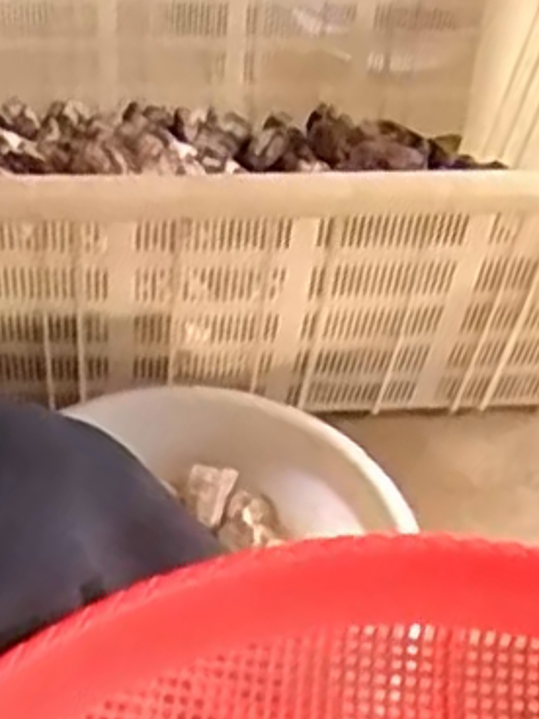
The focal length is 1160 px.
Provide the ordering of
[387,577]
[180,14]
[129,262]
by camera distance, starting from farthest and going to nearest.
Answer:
1. [180,14]
2. [129,262]
3. [387,577]

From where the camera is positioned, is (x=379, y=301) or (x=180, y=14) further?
(x=180, y=14)

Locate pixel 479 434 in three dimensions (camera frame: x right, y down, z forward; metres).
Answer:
(0.179, 0.063, 1.005)

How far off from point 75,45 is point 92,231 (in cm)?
38.6

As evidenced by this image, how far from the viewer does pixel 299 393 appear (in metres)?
0.950

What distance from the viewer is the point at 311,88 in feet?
3.929

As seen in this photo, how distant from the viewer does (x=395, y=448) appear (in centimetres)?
101.4

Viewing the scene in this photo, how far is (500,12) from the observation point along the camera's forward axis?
1.084 meters

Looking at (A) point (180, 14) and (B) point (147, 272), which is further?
(A) point (180, 14)

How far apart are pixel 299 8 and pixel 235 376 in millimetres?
493

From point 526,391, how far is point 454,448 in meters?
0.078

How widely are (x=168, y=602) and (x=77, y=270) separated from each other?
39.3 cm

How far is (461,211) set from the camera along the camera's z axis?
0.803 meters

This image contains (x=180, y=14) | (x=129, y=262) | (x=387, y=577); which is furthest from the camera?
(x=180, y=14)

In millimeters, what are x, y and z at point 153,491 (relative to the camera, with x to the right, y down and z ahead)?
(-49, 55, 491)

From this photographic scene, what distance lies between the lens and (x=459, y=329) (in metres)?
0.918

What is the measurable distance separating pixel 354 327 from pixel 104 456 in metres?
0.453

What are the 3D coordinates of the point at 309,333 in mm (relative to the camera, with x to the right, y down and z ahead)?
(30, -21, 890)

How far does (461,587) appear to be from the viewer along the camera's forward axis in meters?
0.485

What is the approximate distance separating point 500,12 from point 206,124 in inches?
11.71

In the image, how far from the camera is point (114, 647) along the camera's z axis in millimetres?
459

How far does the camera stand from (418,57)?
1.188m
